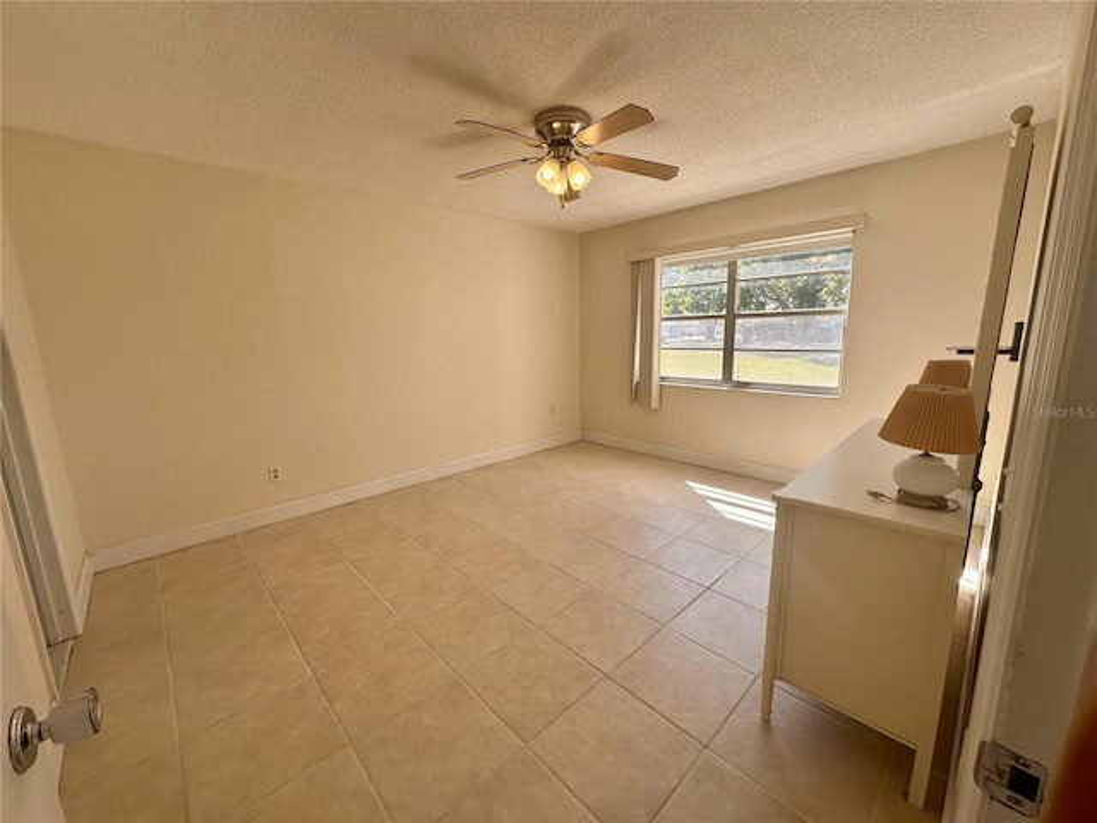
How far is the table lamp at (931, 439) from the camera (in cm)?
116.6
